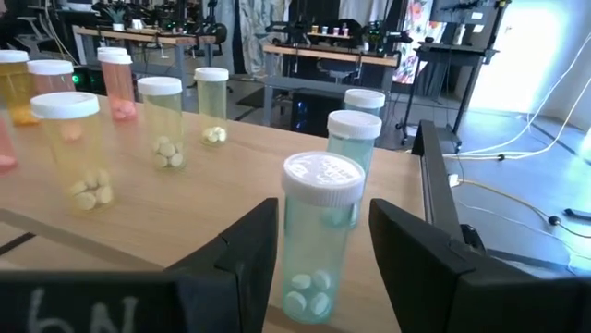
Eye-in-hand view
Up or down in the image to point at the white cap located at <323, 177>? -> up
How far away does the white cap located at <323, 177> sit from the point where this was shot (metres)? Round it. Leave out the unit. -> 0.09
